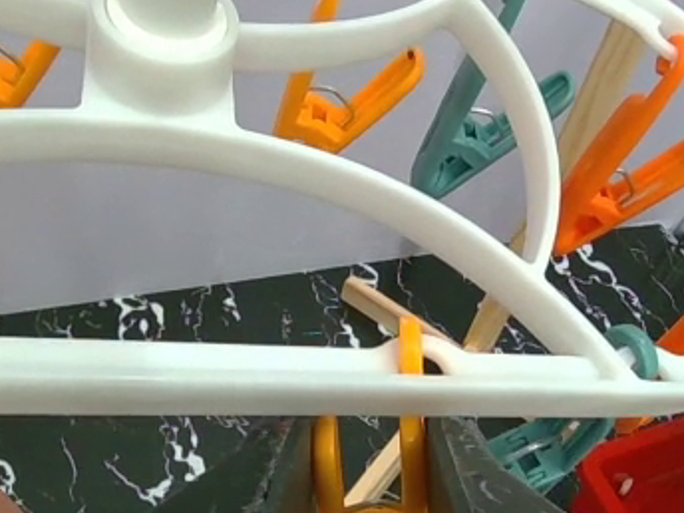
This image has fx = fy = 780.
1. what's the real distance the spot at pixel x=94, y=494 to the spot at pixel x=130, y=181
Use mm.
234
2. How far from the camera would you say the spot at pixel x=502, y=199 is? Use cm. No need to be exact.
77
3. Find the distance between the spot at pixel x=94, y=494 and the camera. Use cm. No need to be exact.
56
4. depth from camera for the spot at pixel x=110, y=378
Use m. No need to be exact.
0.11
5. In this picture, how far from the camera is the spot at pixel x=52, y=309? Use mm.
672
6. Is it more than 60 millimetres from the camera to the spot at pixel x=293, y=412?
yes
